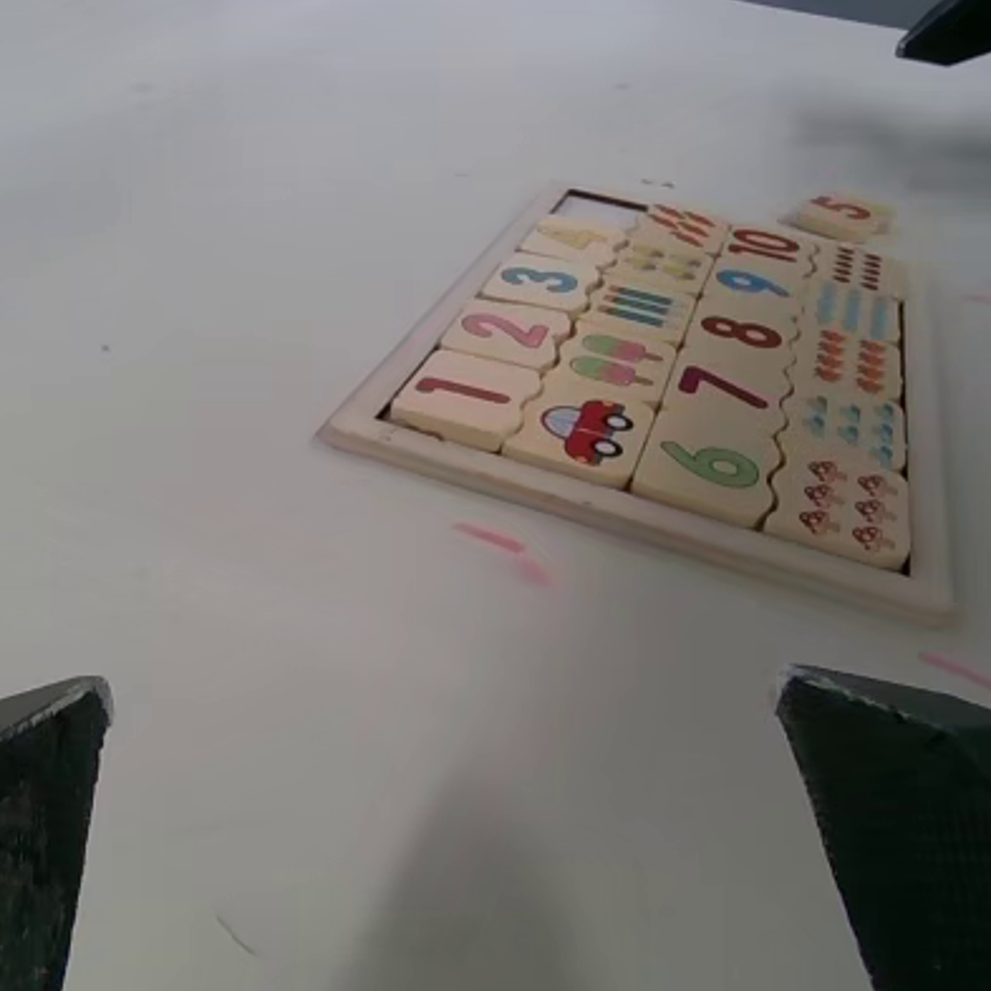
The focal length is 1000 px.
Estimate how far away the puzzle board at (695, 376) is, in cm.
24.8
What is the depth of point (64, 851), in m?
0.088
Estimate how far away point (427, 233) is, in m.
0.310
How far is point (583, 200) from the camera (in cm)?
35.2
